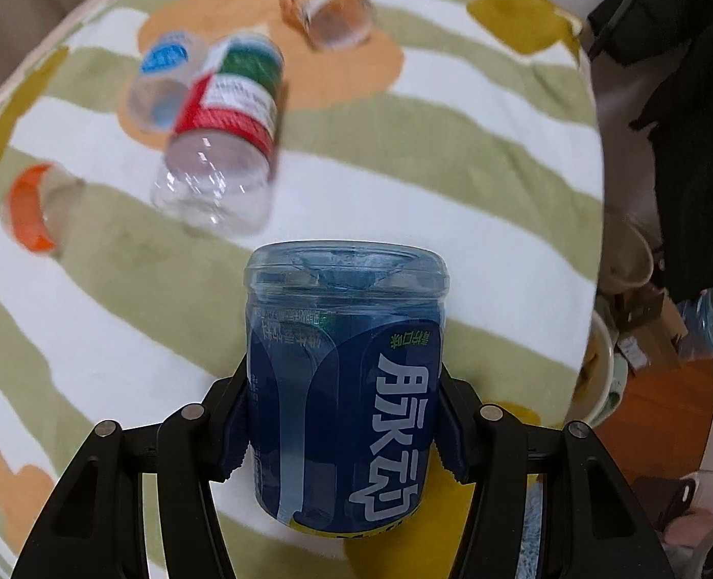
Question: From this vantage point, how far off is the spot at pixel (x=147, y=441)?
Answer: The depth is 6.8 cm.

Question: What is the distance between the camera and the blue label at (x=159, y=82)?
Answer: 17.4 cm or so.

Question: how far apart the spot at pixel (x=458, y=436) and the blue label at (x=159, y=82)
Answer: About 29.5 cm apart.

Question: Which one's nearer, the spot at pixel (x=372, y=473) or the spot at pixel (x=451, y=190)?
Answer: The spot at pixel (x=372, y=473), I think.

